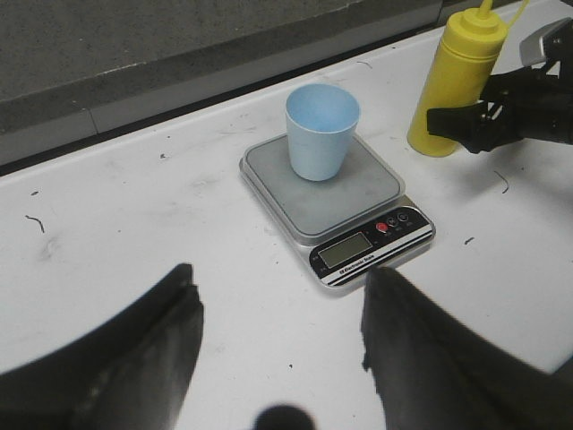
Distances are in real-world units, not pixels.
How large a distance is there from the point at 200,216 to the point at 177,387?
0.399 m

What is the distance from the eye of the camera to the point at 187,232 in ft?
1.564

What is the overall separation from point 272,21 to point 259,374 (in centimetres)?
43.3

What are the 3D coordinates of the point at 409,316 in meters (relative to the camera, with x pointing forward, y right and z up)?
(0.092, 0.025, -0.025)

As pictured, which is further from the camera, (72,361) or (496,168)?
(496,168)

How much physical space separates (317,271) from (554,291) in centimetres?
24.1

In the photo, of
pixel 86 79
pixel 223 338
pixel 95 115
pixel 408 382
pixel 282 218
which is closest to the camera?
pixel 408 382

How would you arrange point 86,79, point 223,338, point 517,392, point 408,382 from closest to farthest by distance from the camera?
point 517,392 < point 408,382 < point 223,338 < point 86,79

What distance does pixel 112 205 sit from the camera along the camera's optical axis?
0.496 metres

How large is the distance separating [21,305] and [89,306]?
63 millimetres

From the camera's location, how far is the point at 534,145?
58.7cm

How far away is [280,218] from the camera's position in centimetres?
45.9

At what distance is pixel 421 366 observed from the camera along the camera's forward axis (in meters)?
0.086

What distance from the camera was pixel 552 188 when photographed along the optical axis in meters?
0.537

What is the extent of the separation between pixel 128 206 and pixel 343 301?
259mm

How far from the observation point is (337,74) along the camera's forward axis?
2.219ft

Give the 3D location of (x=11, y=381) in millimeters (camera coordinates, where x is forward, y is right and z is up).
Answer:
(65, -41, -28)

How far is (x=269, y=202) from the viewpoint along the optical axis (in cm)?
47.1

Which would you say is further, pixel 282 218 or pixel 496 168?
pixel 496 168

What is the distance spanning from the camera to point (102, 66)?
1.648ft

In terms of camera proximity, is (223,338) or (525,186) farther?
(525,186)

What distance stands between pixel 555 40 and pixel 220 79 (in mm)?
388

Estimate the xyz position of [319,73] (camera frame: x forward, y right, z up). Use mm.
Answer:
(677, 49, 186)
